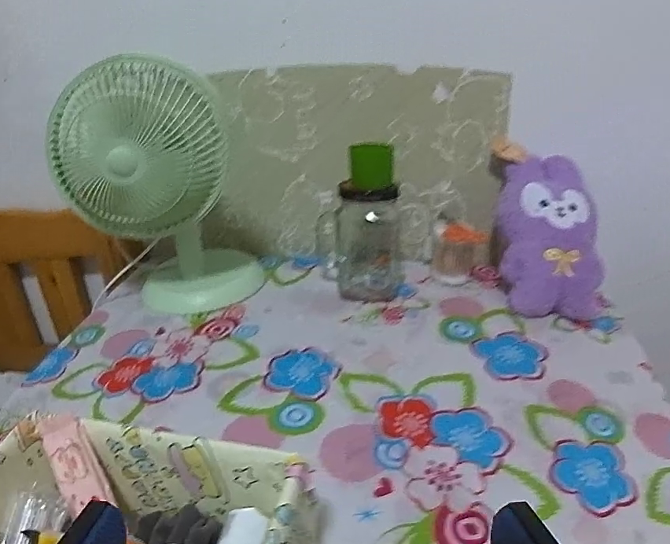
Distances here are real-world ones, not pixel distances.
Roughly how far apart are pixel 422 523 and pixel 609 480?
0.550ft

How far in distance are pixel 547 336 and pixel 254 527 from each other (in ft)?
1.371

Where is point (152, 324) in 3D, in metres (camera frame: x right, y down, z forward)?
(-0.228, 0.060, 0.573)

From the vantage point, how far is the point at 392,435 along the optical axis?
386mm

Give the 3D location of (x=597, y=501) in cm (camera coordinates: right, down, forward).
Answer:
(20.9, 16.6, 30.6)

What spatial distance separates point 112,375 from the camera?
475 mm

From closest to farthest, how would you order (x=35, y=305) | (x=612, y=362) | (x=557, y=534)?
(x=557, y=534), (x=612, y=362), (x=35, y=305)

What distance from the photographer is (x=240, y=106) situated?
2.182 ft

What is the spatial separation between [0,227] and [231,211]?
460 millimetres

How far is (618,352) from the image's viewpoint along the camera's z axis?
49.1cm

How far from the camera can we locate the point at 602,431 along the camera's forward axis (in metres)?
0.375

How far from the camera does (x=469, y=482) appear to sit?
33.5 cm

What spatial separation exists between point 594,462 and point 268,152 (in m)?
0.571

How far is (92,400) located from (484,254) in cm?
55.9

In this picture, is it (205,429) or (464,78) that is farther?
(464,78)

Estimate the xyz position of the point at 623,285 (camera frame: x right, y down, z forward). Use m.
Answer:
(0.462, 0.000, 0.682)

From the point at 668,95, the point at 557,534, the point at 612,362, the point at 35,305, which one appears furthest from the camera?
the point at 35,305

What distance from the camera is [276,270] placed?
2.291 feet

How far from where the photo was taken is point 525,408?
1.347 feet

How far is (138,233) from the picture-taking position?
1.756 ft

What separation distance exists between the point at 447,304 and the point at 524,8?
425 millimetres

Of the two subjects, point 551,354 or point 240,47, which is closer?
point 551,354

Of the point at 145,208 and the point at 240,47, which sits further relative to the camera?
the point at 240,47
